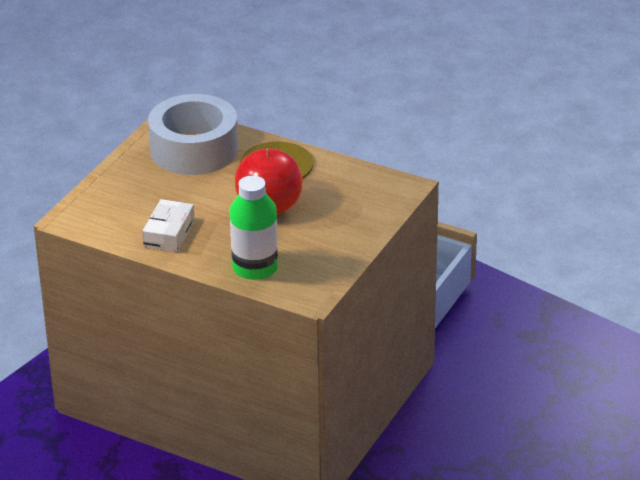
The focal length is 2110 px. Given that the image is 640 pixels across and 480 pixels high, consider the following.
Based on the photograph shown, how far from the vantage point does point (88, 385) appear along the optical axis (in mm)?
2640

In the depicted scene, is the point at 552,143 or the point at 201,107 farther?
the point at 552,143

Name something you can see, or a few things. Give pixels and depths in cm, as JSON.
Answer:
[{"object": "bottle", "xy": [253, 231], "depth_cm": 239.8}, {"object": "box", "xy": [168, 226], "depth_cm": 248.2}]

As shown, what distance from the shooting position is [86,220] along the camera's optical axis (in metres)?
2.537

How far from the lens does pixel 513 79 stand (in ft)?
16.442

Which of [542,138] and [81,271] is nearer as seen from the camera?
[81,271]

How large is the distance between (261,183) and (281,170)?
0.110m

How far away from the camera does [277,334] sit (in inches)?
95.41

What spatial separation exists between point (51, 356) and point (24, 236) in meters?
1.916

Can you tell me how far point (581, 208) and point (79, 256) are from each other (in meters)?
2.249

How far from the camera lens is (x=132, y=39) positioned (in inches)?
203.93

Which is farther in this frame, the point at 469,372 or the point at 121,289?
the point at 469,372

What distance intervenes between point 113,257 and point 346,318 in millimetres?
287

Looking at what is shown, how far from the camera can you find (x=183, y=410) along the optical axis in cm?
257.8

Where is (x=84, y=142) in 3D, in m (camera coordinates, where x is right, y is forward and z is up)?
(-0.539, 4.821, 0.223)

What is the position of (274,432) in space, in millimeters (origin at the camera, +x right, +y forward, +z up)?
(-54, 2519, -230)

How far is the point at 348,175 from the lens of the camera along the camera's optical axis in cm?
260.6

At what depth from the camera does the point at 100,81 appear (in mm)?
5028
